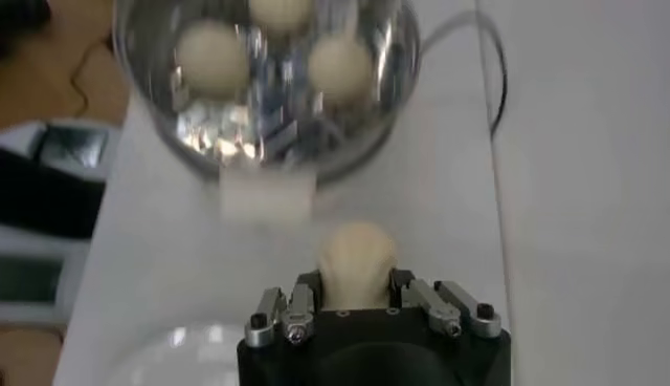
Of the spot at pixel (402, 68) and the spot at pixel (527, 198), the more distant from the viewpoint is the spot at pixel (527, 198).
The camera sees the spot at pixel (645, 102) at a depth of sixty-six centimetres.
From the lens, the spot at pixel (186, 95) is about thirty-eight centimetres away.
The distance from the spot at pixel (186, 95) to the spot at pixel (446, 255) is forty-two centimetres.
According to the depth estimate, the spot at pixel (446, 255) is fifty-three centimetres from the camera.
